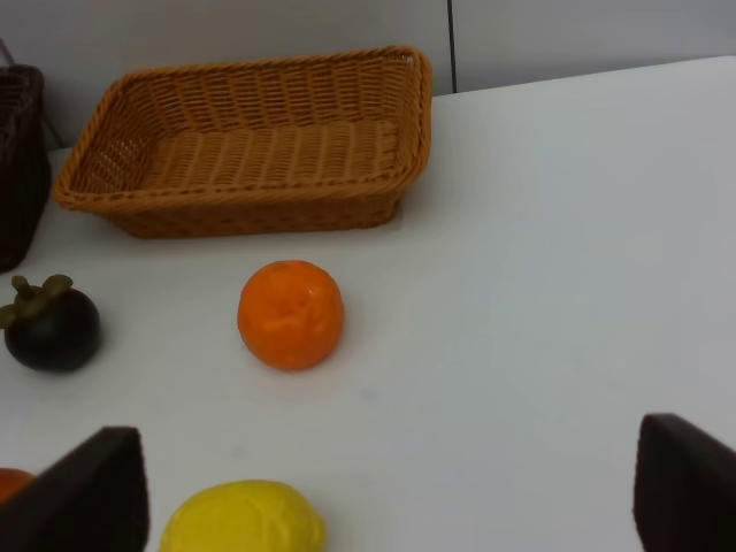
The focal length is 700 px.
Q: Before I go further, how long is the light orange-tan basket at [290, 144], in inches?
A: 11.2 inches
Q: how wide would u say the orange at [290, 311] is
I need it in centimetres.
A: 6.8 centimetres
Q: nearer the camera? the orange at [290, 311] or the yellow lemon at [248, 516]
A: the yellow lemon
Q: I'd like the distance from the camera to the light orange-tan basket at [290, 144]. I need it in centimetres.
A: 65.0 centimetres
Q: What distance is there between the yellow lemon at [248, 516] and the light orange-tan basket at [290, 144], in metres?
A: 0.389 metres
